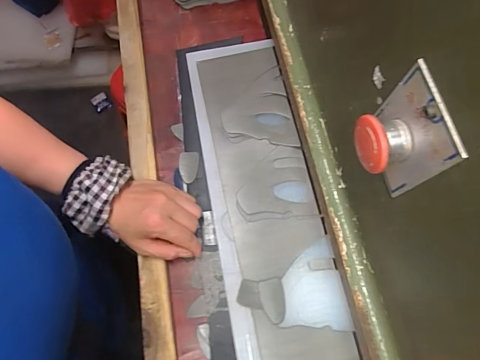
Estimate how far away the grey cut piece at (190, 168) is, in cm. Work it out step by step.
Endpoints: (189, 151), (188, 184)
Actual span ≈ 4.4 cm
Span in the image = √((189 - 188)² + (184 - 151)²) = 33 px
Focal length ≈ 360 px
Depth = focal length × actual span / span in the image = 360 × 4.4 / 33 = 48.0 cm
